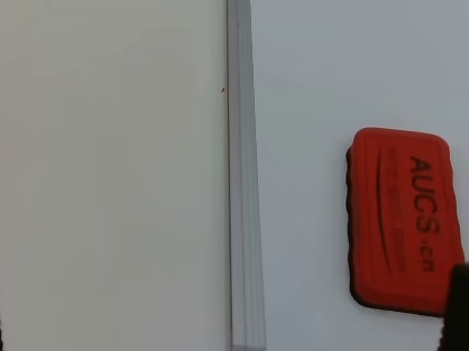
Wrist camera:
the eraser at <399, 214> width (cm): 6
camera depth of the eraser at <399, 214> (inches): 15
